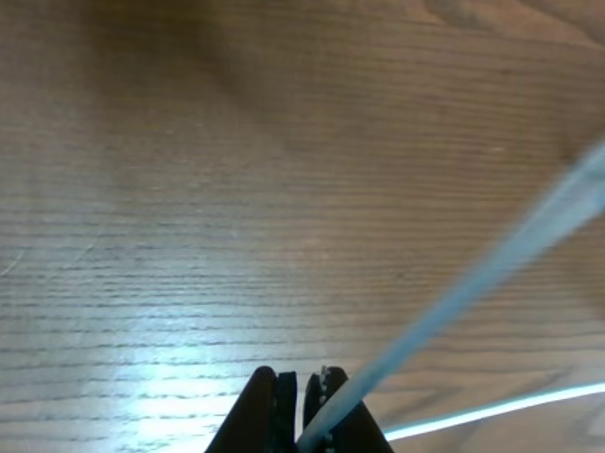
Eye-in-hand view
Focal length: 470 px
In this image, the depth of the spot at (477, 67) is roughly twenty-one centimetres.
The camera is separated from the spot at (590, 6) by twenty-three centimetres.
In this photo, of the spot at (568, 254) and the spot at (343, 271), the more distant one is the spot at (568, 254).
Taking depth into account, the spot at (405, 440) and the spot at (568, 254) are fourteen centimetres apart.
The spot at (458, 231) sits twenty-three centimetres from the camera.
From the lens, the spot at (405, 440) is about twenty-five centimetres away.
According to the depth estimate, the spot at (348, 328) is twenty-two centimetres from the camera.
